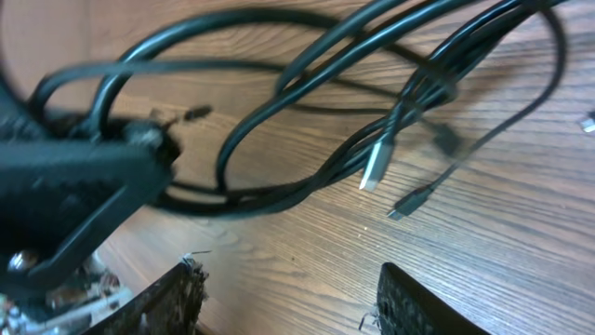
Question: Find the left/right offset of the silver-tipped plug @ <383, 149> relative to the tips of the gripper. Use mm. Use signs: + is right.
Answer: 43

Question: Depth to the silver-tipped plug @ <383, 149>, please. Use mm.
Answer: 146

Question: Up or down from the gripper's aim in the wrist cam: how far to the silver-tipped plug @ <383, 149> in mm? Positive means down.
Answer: -18

